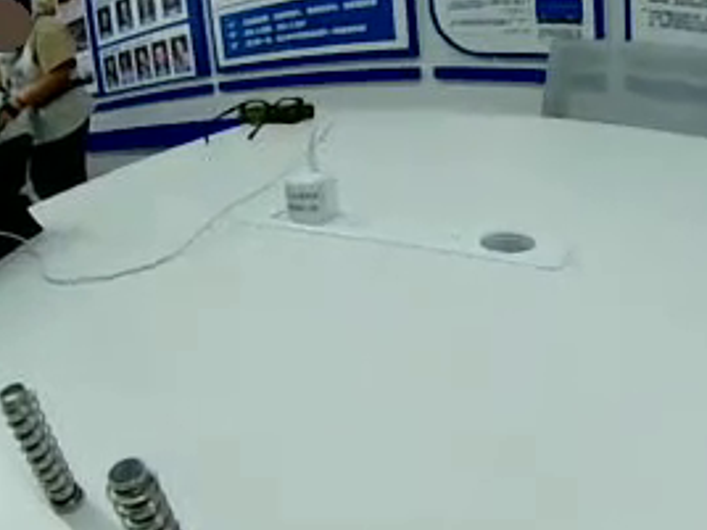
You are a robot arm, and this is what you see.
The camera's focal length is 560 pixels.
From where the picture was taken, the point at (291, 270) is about 0.39 metres away.
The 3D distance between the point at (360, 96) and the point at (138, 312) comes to 2.25 metres.
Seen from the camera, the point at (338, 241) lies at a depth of 0.43 metres.
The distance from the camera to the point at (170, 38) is 2.94 metres.
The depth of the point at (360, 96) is 2.45 metres.
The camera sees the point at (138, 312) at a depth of 0.36 metres.
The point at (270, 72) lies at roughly 2.67 metres from the camera.
